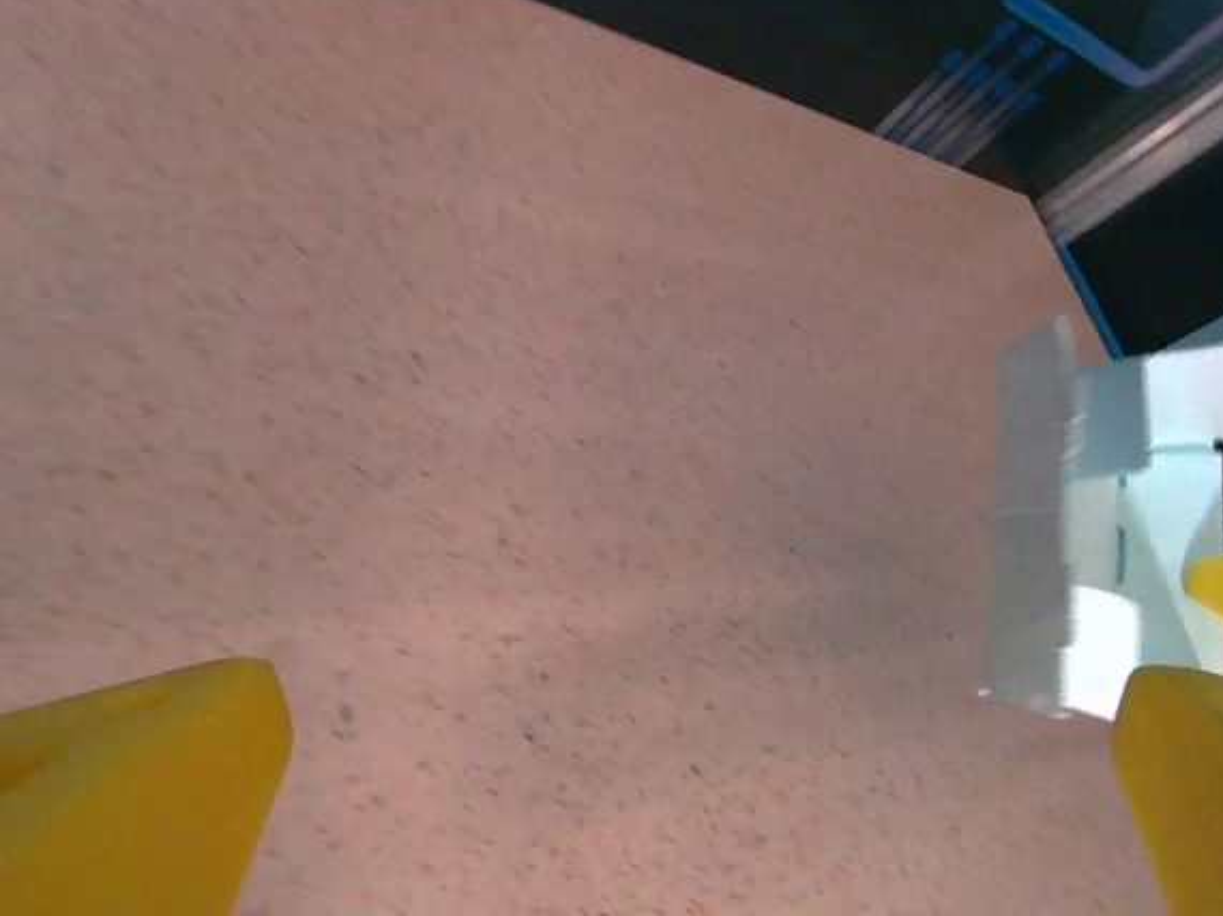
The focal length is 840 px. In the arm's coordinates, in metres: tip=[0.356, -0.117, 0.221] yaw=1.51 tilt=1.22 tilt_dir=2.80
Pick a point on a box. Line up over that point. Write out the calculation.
Box: pixel (1056, 530)
Going straight down, the gripper lands at: (249, 891)
Gap right in the picture ≈ 0.126 m
Gap up in the picture ≈ 0.072 m
Picture right, in the arm's axes = (cos(yaw), sin(yaw)) = (cos(1.51), sin(1.51)) = (0.061, 0.998)
Picture up, in the arm's axes = (-sin(yaw), cos(yaw)) = (-0.998, 0.061)
Move = gap right * picture right + gap up * picture up = 0.126 * (0.061, 0.998) + 0.072 * (-0.998, 0.061) = (-0.064, 0.130) m
Goal = tip + move = (0.356, -0.117) + (-0.064, 0.130) = (0.292, 0.013) m
Distance to move = sqrt((-0.064)^2 + 0.130^2) = 0.145 m
Lined up before moving (within 0.02 m)? 0.145 >= 0.02, so no
